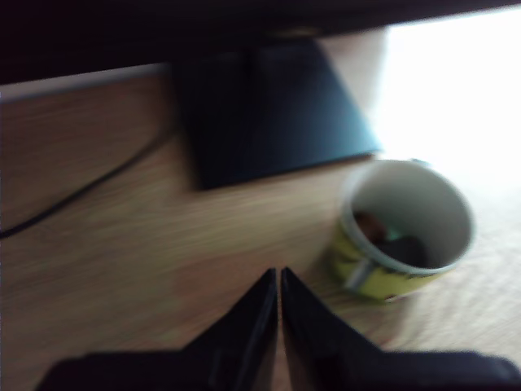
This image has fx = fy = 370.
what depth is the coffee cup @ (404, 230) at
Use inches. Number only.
12
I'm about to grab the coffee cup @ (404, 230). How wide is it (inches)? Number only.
4
